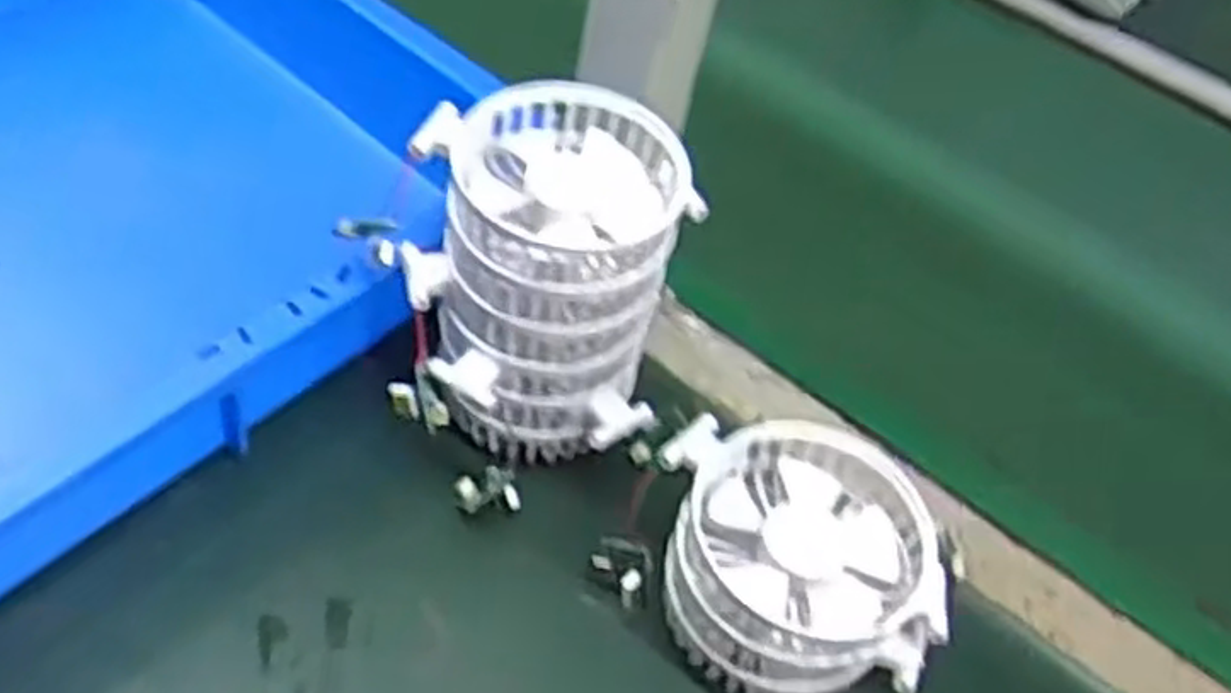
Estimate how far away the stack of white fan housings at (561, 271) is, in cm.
50.0
